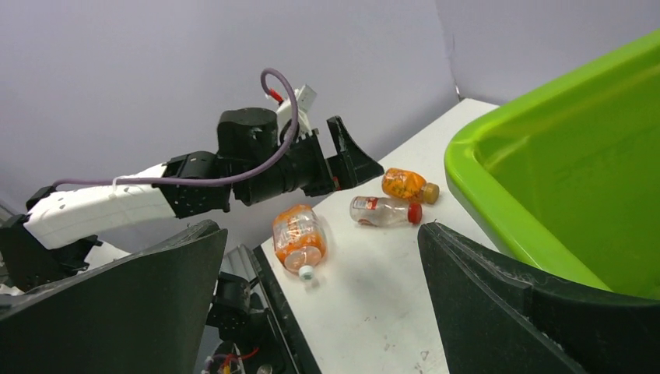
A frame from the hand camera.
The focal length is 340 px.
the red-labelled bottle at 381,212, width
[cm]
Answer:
5.9 centimetres
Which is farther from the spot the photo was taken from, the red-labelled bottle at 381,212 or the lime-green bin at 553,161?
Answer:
the red-labelled bottle
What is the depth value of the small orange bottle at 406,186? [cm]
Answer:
71.8 centimetres
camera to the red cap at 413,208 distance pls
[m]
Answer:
0.674 metres
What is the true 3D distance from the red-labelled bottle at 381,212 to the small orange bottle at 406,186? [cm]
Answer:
7.8 centimetres
